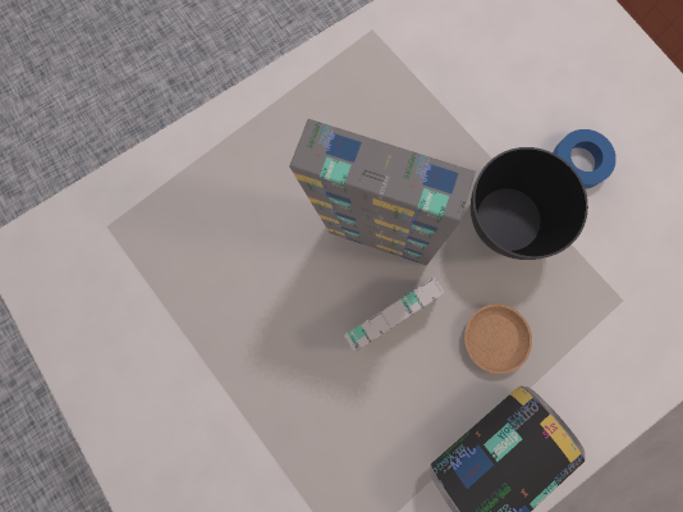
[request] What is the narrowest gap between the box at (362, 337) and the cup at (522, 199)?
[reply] Roughly 5.4 centimeters
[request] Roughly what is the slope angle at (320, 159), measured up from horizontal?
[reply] Roughly 0°
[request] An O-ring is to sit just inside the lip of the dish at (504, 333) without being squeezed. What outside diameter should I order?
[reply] Roughly 5.8 centimeters
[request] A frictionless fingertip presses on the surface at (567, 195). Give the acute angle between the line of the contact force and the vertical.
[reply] Roughly 81°
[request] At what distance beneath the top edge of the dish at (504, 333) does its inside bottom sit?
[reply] Roughly 1.0 centimeters
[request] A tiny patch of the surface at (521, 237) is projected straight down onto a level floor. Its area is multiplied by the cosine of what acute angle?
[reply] Roughly 0°
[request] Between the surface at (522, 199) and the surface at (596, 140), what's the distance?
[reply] Roughly 9.5 centimeters
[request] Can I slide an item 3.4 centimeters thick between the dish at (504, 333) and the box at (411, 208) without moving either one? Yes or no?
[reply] Yes
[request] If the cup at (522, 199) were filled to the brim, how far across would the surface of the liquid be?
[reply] Roughly 9.4 centimeters
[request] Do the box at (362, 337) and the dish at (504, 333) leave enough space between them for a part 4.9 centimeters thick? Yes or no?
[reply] No
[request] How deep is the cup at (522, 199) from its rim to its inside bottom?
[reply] Roughly 7.5 centimeters
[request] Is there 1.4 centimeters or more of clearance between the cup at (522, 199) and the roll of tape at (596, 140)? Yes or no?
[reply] Yes
